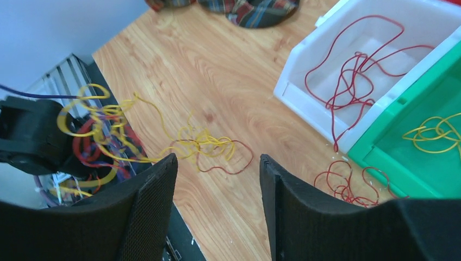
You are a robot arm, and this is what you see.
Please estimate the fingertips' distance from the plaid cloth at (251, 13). 13.6in
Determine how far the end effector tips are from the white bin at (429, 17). 11.4in
